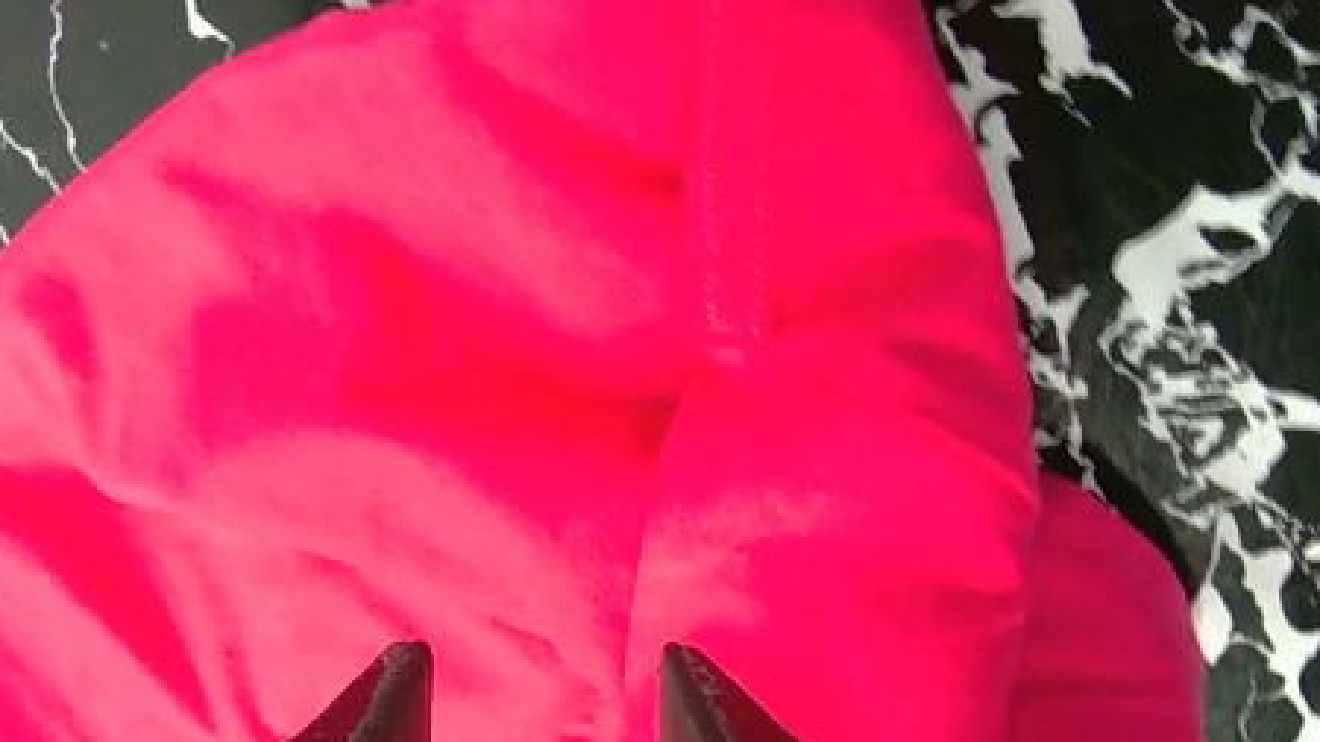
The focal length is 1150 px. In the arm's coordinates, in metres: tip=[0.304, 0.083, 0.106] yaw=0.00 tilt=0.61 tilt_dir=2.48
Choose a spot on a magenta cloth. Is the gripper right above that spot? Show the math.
Magenta cloth: at (547, 321)
Where the gripper would land: (688, 515)
Error right in the image ≈ -0.037 m
Error up in the image ≈ 0.021 m
Image right, in the arm's axes = (cos(yaw), sin(yaw)) = (cos(0.00), sin(0.00)) = (1.000, 0.000)
Image up, in the arm's axes = (-sin(yaw), cos(yaw)) = (0.000, 1.000)
Move = error right × image right + error up × image up = -0.037 × (1.000, 0.000) + 0.021 × (0.000, 1.000) = (-0.037, 0.021) m
New position = tip + move = (0.304, 0.083) + (-0.037, 0.021) = (0.267, 0.104) m
Length of the move = √((-0.037)² + 0.021²) = 0.043 m
Lined up (within 0.02 m)? 0.043 ≥ 0.02, so no
